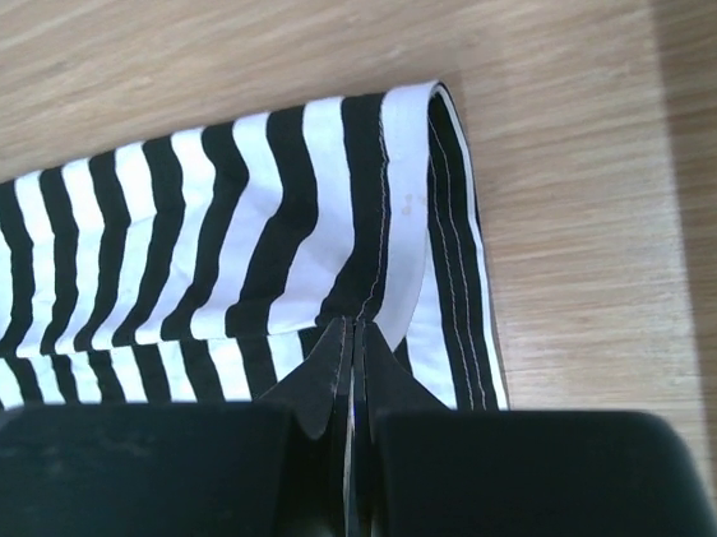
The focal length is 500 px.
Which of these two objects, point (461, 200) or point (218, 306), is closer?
point (461, 200)

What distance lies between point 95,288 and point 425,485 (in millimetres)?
307

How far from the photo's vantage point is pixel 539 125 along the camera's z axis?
0.194m

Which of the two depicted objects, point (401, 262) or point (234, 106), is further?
point (234, 106)

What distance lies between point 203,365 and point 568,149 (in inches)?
8.55

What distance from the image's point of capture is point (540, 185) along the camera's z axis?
19.9 cm

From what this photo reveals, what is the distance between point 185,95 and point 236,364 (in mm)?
143

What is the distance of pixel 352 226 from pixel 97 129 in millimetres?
161

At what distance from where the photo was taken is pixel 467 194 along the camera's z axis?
7.98 inches

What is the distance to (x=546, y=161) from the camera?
0.196 m

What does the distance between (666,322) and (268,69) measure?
0.201 metres

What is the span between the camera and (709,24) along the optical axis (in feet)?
0.552

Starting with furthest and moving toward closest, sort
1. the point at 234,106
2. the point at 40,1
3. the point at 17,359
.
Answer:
the point at 17,359
the point at 40,1
the point at 234,106

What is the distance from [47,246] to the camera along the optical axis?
0.304 meters

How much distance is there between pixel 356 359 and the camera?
0.110 meters

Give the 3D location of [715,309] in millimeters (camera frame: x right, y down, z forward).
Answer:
(136, 16, 187)

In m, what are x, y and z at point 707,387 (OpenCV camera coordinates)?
(0.138, 0.047, 0.193)

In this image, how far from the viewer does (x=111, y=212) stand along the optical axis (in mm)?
278

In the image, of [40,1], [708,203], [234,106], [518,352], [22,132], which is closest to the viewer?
[708,203]

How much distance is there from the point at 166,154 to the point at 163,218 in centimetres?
3.5

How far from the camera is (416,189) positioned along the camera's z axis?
0.192 m

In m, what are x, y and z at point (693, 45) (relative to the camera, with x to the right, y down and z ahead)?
(0.116, -0.078, 0.171)

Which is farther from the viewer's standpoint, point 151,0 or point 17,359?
point 17,359
